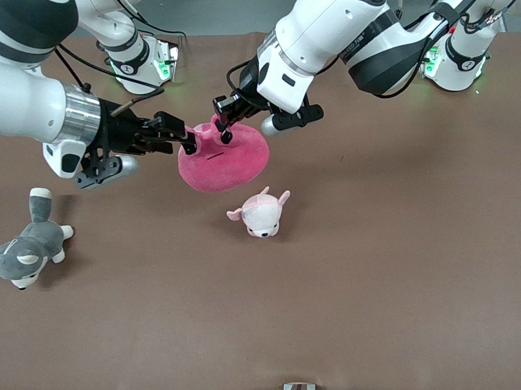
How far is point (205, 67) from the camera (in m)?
1.333
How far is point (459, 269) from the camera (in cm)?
106.9
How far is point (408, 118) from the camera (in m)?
1.248
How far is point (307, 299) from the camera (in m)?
1.048
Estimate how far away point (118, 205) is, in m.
1.156
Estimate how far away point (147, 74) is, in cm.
123.4
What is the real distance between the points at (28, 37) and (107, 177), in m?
0.191
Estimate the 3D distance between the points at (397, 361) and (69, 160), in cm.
86.9
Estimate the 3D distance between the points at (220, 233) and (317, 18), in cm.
76.7
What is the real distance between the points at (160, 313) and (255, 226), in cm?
36.9
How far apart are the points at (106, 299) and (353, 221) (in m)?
0.729
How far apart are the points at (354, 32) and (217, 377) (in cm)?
87.4
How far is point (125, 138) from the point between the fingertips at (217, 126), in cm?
17.5
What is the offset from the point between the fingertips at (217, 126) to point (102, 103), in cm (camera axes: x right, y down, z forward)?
-14.1, -0.4, -14.2
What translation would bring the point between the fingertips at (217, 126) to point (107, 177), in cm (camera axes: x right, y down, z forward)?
-12.7, 10.6, -15.5
